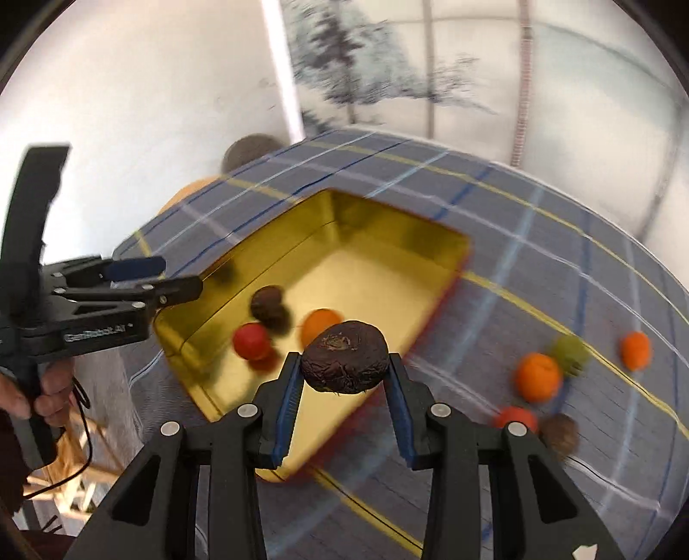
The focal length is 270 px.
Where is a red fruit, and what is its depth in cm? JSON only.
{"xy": [252, 340], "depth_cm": 19.3}
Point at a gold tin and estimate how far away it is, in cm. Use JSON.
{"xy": [387, 215], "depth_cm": 25.7}
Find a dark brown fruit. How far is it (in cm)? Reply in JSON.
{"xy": [267, 303], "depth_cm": 21.5}
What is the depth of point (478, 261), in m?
0.26
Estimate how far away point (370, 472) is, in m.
0.14
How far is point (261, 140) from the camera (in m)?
1.44
